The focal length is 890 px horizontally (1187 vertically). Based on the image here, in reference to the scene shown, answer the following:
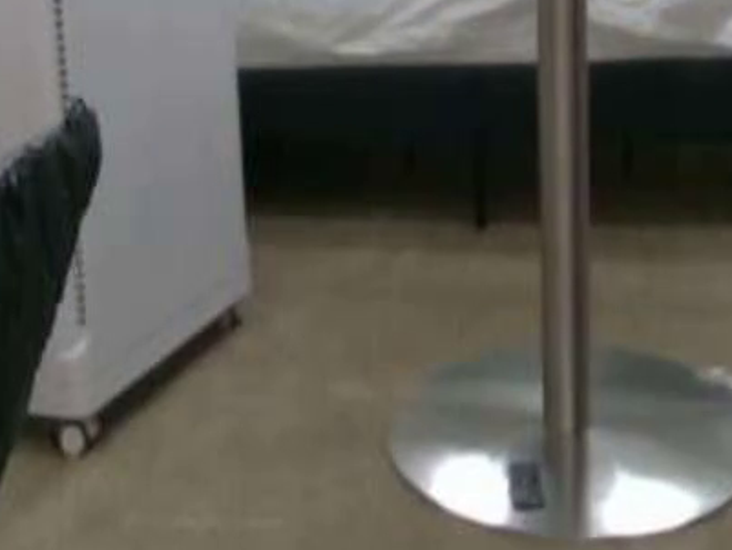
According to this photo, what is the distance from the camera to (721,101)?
86.27 inches

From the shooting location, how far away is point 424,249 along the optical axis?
2247 mm

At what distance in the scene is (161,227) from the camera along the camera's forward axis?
1.570m

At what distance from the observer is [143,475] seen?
137.7 cm

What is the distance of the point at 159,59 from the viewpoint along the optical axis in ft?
5.039

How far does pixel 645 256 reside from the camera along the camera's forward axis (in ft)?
6.795

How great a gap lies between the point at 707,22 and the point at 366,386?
45.00 inches

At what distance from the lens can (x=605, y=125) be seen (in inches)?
91.57

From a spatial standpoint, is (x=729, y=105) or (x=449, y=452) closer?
(x=449, y=452)

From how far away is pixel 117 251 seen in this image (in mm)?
1467

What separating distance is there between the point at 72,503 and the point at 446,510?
542 mm

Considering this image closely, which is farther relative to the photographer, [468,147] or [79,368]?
[468,147]

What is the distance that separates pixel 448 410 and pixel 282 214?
1.253m

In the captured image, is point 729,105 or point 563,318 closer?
point 563,318

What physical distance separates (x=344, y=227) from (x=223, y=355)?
76.3 centimetres

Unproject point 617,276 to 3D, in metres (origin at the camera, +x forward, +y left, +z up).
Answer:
(1.991, -0.566, 0.001)

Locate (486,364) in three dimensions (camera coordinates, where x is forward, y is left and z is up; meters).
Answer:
(1.594, -0.214, -0.115)

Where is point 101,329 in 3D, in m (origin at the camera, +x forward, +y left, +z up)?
(1.435, 0.419, -0.061)

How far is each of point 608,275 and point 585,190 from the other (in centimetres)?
74.0

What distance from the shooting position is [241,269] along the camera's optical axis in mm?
1863

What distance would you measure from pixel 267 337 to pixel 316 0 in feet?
2.935
